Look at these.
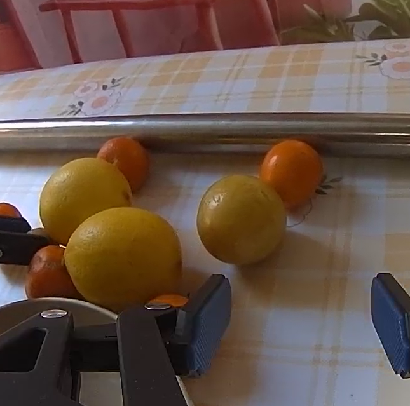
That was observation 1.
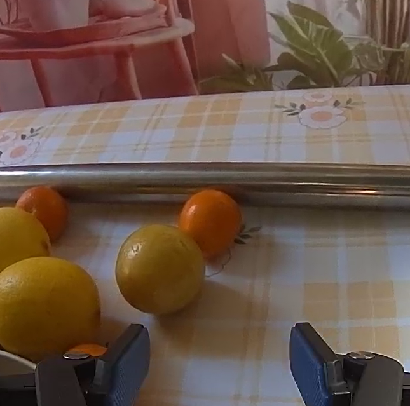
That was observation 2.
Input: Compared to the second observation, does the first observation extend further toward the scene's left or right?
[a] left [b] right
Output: a
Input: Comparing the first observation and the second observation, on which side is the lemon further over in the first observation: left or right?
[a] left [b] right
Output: b
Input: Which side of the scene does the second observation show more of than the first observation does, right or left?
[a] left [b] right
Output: b
